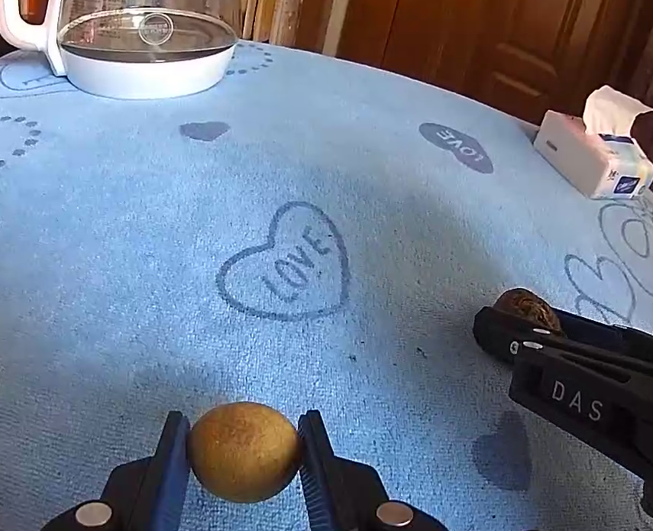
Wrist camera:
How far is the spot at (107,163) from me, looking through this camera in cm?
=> 23.4
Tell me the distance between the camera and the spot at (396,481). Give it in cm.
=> 15.0
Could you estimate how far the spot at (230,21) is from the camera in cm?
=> 33.9
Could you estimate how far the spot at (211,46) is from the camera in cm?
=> 32.0
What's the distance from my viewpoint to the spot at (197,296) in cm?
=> 18.6
